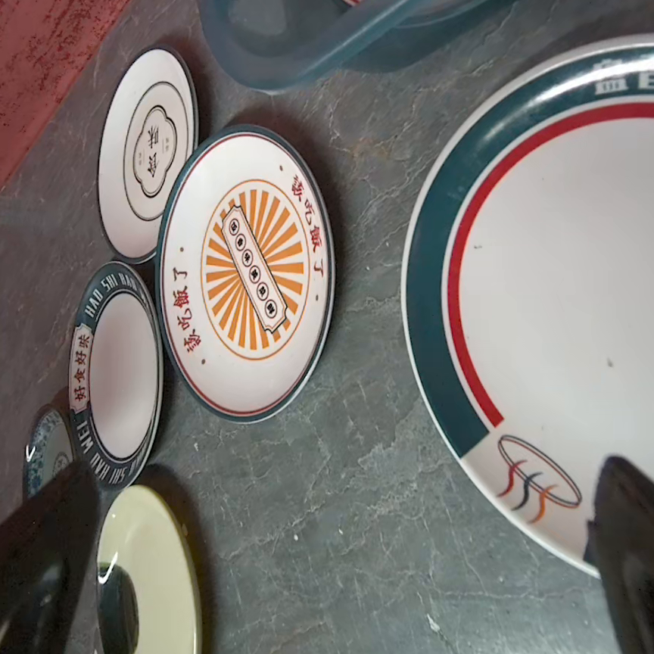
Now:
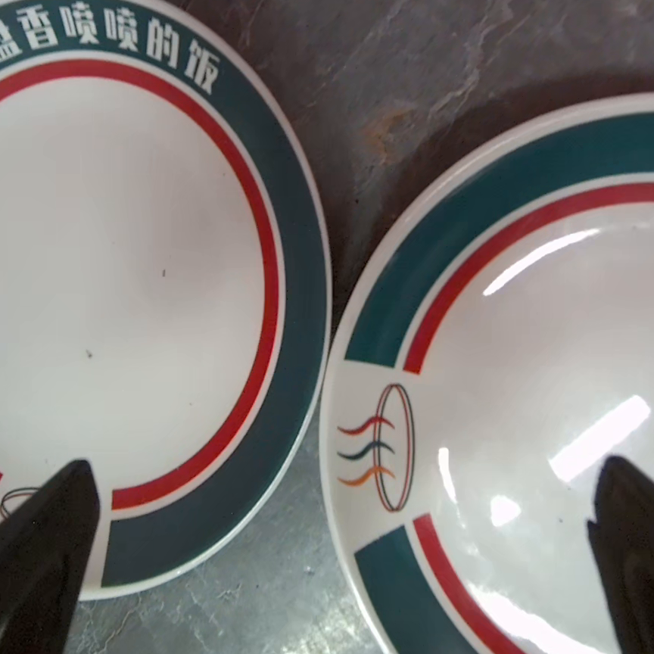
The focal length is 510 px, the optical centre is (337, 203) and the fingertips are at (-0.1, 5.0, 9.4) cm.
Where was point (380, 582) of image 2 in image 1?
out of view
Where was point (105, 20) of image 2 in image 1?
out of view
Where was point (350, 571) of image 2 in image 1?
out of view
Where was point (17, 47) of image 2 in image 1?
[624, 84]
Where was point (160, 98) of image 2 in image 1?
out of view
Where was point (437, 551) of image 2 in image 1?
out of view
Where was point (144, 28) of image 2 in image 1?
out of view
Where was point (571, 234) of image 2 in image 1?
out of view
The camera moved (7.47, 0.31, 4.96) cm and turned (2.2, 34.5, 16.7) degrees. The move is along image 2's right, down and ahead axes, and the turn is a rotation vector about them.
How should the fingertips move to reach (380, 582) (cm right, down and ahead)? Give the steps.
Same point in image 1: out of view, so can't triangulate
Estimated depth ≈ 14.8 cm
Right of the camera ≈ 1.2 cm
Down from the camera ≈ 10.3 cm
From the fingertips = (right, down, depth) − fingertips = (1.2, 10.3, 14.8) − (-0.1, 5.0, 9.4) = (1.3, 5.3, 5.4) cm
Between the fingers? no
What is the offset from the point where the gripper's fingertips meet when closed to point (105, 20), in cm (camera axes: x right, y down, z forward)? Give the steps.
Same point in image 1: out of view, so can't triangulate
Estimated depth ≈ 16.3 cm
Right of the camera ≈ -7.4 cm
Down from the camera ≈ -5.5 cm
From the fingertips = (right, down, depth) − fingertips = (-7.4, -5.5, 16.3) − (-0.1, 5.0, 9.4) = (-7.3, -10.5, 6.9) cm
Between the fingers? no
